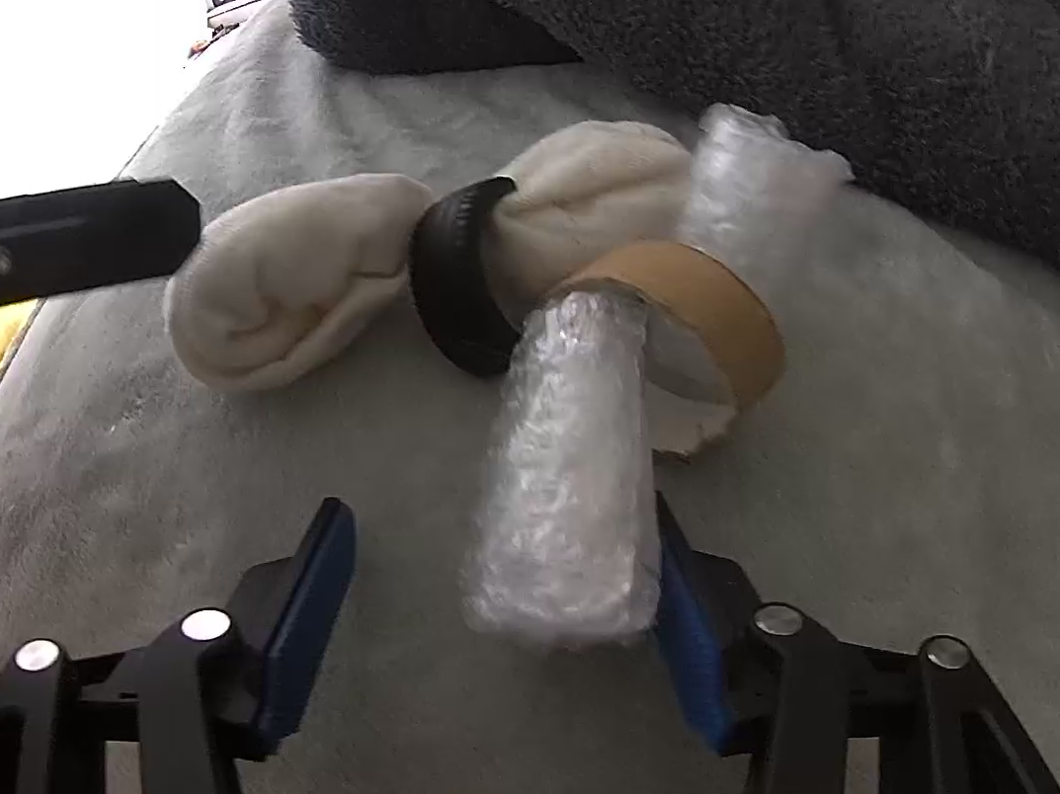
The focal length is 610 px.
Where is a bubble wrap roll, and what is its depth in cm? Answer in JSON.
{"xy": [567, 543], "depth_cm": 8.8}
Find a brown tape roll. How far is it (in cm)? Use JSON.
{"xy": [677, 280], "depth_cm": 11.3}
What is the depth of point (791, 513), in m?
0.118
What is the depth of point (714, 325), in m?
0.109
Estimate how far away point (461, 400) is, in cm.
15.1
